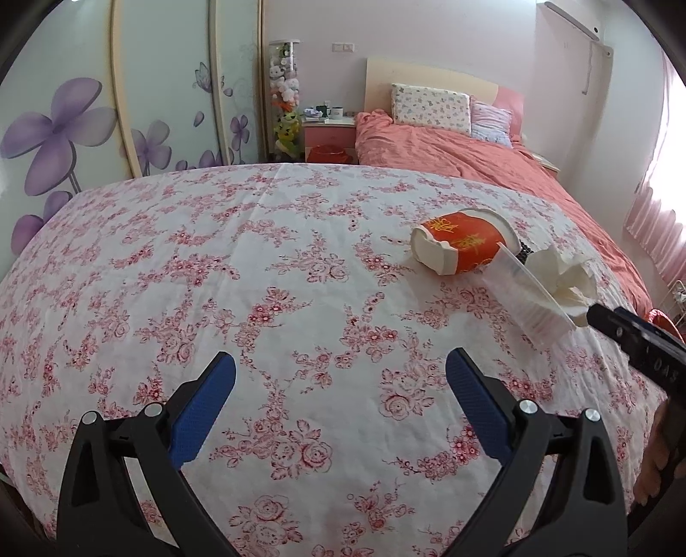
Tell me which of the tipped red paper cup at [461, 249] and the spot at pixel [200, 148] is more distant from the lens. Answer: The spot at pixel [200, 148] is the farther one.
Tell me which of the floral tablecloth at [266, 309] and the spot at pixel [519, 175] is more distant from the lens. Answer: The spot at pixel [519, 175] is the farther one.
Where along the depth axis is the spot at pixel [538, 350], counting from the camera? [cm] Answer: The camera is 17.4cm from the spot at pixel [538, 350].
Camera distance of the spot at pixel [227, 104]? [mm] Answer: The depth is 1305mm.
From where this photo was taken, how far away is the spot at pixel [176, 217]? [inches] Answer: It's 11.3in away.
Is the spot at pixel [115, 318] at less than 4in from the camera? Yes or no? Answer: no
